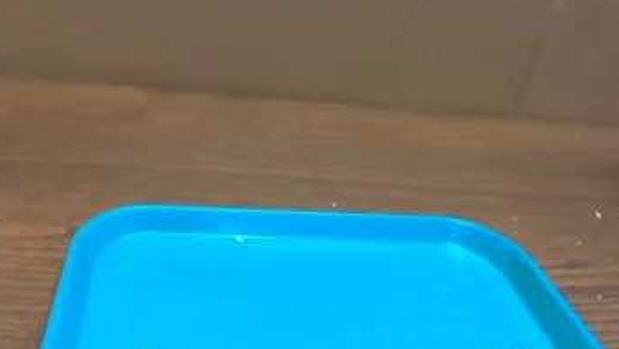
**From the surface at (319, 300), how far is the surface at (593, 333)?**
That's roughly 169 millimeters.

**From the surface at (477, 170), how far is the surface at (251, 275)?**
That's roughly 268 millimeters.

**From the surface at (349, 20), how far is the surface at (525, 212)?**
That's roughly 245 millimeters.

**In this picture, how far from the camera is the surface at (477, 170)?**
Its depth is about 546 millimeters.

**How far does the camera sit from the surface at (18, 116)?**
Estimated at 490 millimeters.

